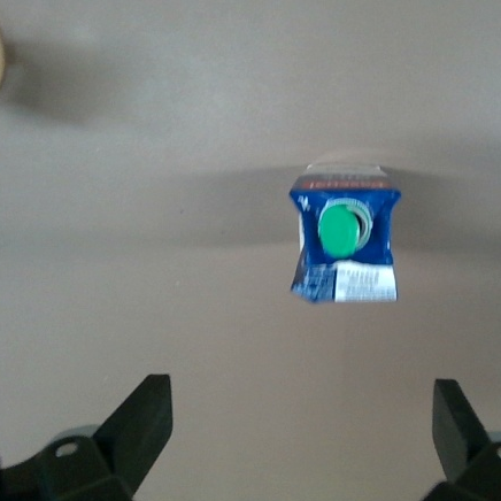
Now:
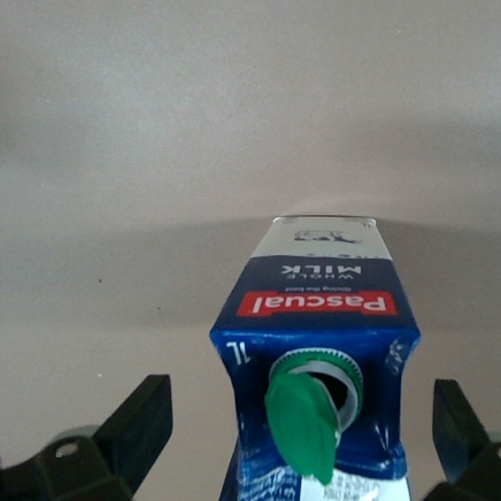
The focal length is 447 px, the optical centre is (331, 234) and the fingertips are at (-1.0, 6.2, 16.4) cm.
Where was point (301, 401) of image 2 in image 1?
[339, 215]
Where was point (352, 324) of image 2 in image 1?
[365, 191]
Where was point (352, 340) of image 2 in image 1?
[365, 198]
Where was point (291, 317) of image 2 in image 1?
[331, 190]
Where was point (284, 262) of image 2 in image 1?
[322, 175]
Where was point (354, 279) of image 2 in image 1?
[365, 179]
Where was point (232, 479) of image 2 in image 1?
[299, 269]
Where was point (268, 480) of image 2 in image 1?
[319, 275]
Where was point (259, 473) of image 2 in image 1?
[314, 265]
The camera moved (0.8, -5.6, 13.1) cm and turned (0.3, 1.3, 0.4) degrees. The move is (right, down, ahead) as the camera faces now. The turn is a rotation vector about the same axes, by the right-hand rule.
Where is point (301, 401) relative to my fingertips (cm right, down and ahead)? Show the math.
Match in image 1: (339, 215)
Lens distortion: small
With the camera's turn undone = (339, 215) rotated by (-0.3, -1.3, -0.4) degrees = (329, 217)
Disparity in y = 217 − 401 = -184 px
Pixels from centre = 217 − 234 = -17 px
Depth = (focal length × move down − pixels from centre × move ahead) ÷ disparity = (447 × (-5.6) − (-17) × 13.1) ÷ (-184) = (-2503.2 − (-222.7)) ÷ (-184) = -2280.5 ÷ (-184) = 12.4 cm
Right of the camera = (x − centre x) × depth ÷ focal length = (301 − 331) × 12.4 ÷ 447 = -0.8 cm
Down from the camera = (y − centre y) × depth ÷ focal length = (401 − 234) × 12.4 ÷ 447 = 4.6 cm
Offset = (right, down, depth) − fingertips = (-0.8, 4.6, 12.4) − (-1.0, 6.2, 16.4) = (0.2, -1.6, -4.0) cm
Between the fingers? no
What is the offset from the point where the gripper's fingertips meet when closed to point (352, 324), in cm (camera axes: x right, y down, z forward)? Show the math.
Match in image 1: (365, 191)
Lens distortion: small
With the camera's turn undone = (365, 191) rotated by (-0.3, -1.3, -0.4) degrees = (355, 193)
Disparity in y = 193 − 324 = -131 px
Pixels from centre = 193 − 234 = -41 px
Depth = (focal length × move down − pixels from centre × move ahead) ÷ disparity = (447 × (-5.6) − (-41) × 13.1) ÷ (-131) = (-2503.2 − (-537.1)) ÷ (-131) = -1966.1 ÷ (-131) = 15.0 cm
Right of the camera = (x − centre x) × depth ÷ focal length = (352 − 331) × 15.0 ÷ 447 = 0.7 cm
Down from the camera = (y − centre y) × depth ÷ focal length = (324 − 234) × 15.0 ÷ 447 = 3.0 cm
Offset = (right, down, depth) − fingertips = (0.7, 3.0, 15.0) − (-1.0, 6.2, 16.4) = (1.7, -3.2, -1.4) cm
Between the fingers? no
